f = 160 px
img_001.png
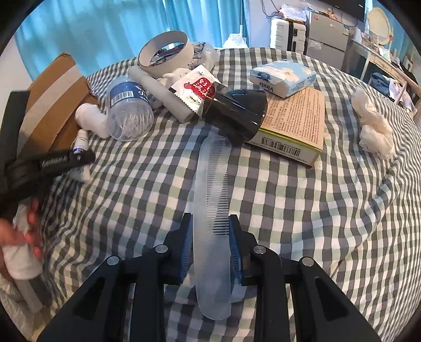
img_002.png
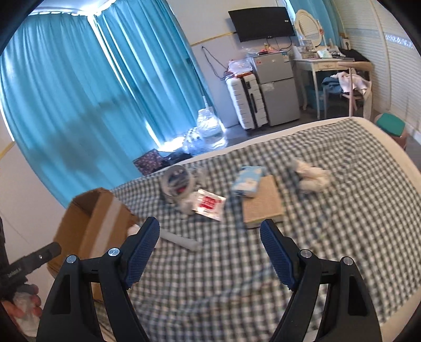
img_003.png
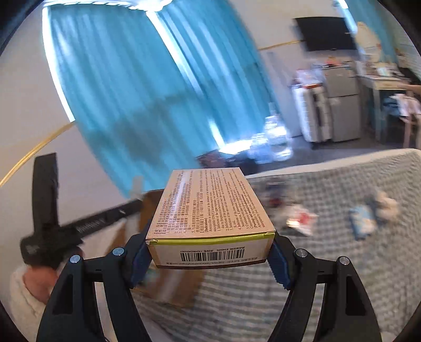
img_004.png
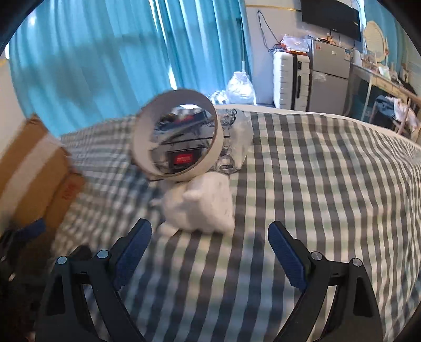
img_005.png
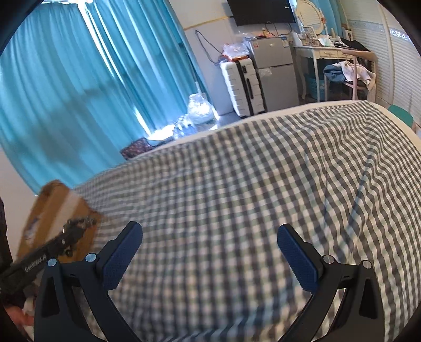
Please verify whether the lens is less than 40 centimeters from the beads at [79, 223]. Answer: Yes.
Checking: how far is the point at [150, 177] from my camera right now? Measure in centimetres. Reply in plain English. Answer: Depth: 35 centimeters.
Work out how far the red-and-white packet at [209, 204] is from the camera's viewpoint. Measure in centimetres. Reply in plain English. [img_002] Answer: Its depth is about 37 centimeters.
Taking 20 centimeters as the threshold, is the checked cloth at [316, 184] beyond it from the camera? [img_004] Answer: No.
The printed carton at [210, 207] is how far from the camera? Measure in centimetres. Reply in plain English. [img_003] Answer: It's 11 centimeters away.
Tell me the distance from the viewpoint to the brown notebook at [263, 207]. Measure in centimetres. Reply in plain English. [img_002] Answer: That's 30 centimeters.
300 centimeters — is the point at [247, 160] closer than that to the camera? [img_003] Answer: Yes.
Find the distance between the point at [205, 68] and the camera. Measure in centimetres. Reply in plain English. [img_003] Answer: Estimated at 168 centimeters.
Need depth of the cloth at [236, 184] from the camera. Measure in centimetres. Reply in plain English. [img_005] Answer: That's 27 centimeters.
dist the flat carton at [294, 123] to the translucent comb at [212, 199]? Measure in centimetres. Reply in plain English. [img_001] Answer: Best guess: 10 centimeters.
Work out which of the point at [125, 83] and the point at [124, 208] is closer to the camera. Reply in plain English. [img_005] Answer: The point at [124, 208] is closest.
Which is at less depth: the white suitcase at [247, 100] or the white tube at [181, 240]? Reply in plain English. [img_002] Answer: Pretty sure it's the white tube.
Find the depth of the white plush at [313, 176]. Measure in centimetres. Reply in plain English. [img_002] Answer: It's about 28 centimeters away.
